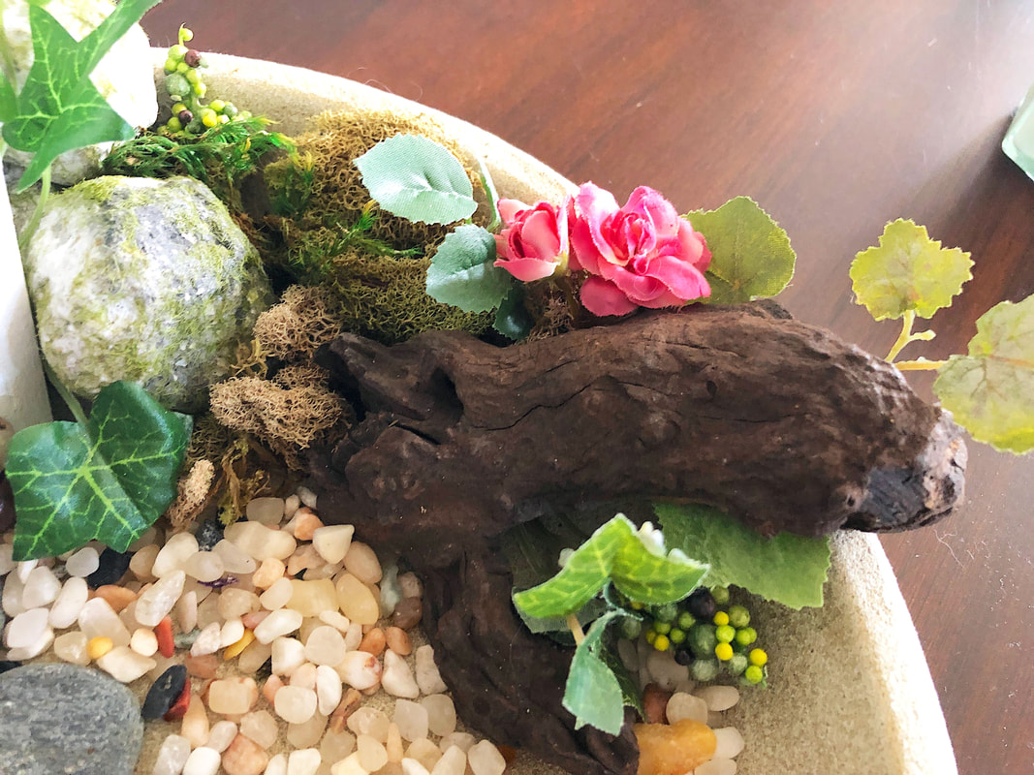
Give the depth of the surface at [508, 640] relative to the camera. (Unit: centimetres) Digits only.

23.5

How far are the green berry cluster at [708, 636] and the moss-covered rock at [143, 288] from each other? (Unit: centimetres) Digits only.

16.8

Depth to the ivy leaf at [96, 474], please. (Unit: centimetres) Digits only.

25.6

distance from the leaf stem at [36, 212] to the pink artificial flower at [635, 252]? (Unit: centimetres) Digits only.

16.1

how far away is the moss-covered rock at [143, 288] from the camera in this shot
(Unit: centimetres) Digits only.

25.5

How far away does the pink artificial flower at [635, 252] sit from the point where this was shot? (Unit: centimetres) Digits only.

24.1

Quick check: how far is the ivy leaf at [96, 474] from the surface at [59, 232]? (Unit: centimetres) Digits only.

6.4

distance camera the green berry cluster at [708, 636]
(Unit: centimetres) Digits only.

24.7

